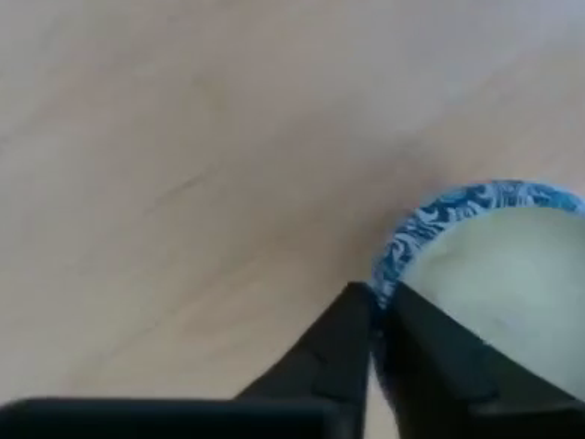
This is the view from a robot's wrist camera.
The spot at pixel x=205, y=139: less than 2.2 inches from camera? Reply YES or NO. NO
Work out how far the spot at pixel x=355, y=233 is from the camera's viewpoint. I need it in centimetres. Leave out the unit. 12.6
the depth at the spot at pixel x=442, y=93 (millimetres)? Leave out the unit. 124
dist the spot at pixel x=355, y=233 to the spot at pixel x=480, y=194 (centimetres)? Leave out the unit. 3.5
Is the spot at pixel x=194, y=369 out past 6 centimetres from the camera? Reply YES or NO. YES
